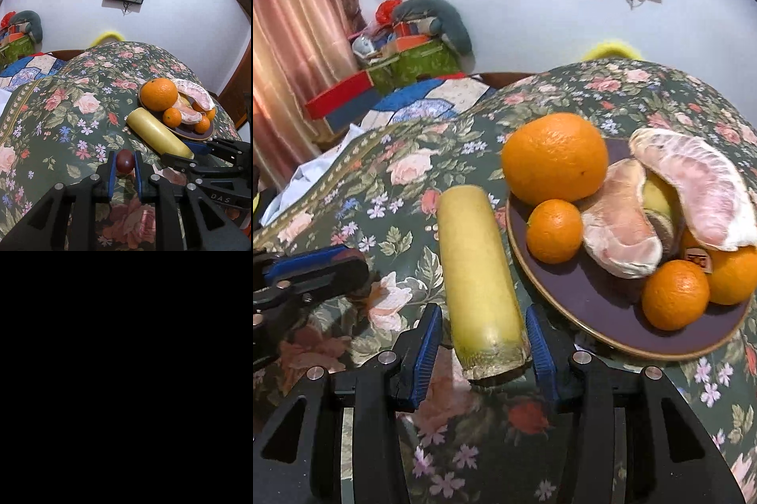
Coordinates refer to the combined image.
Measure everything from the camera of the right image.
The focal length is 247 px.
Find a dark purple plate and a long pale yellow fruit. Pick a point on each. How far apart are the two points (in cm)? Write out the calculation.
Dark purple plate: at (592, 302), depth ≈ 11.7 cm
Long pale yellow fruit: at (479, 274), depth ≈ 11.5 cm
Offset in the image plane ≈ 6.1 cm
Depth offset = 11.7 - 11.5 = 0.2 cm
Total distance = √(offset in the image plane² + depth offset²) = √(6.1² + 0.2²) = 6.1 cm
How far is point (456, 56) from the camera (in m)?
1.240
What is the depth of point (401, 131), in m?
0.317
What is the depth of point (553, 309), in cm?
12.8
